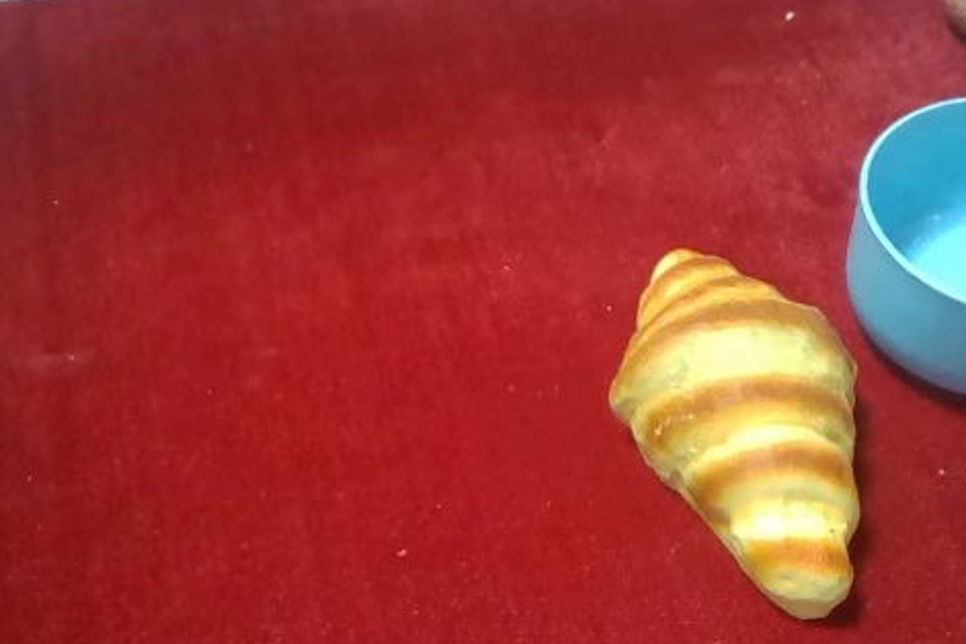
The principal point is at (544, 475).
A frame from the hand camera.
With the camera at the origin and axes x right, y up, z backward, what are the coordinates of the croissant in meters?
0.059, 0.028, -0.381
